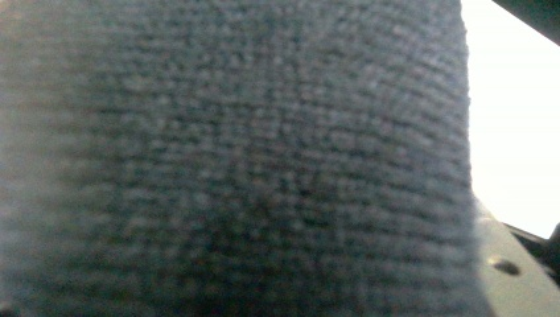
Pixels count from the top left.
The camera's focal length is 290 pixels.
The range from the camera to the surface at (502, 181) is 26.2 centimetres.
In this image, the depth of the surface at (527, 215) is roughly 25.1 centimetres.
distance from the surface at (506, 91) to the surface at (502, 181) is roughly 11.7 centimetres
In this photo, of the surface at (510, 176) and the surface at (506, 91), the more distant one is the surface at (506, 91).
The estimated depth of the surface at (556, 140) from the camera is 29.6 centimetres.
In camera coordinates, the surface at (484, 134) has a depth of 28.1 centimetres.
The surface at (527, 215) and the surface at (485, 139) sit about 7.7 centimetres from each other.
